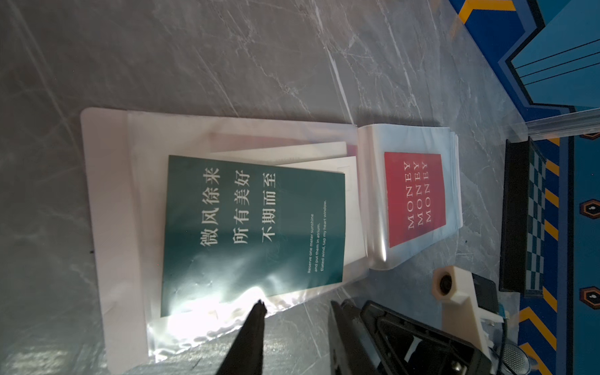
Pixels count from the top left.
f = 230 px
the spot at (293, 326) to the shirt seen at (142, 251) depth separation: No shirt visible
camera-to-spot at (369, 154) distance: 225 millimeters
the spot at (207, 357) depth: 158 millimeters
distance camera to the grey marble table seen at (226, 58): 169 millimeters
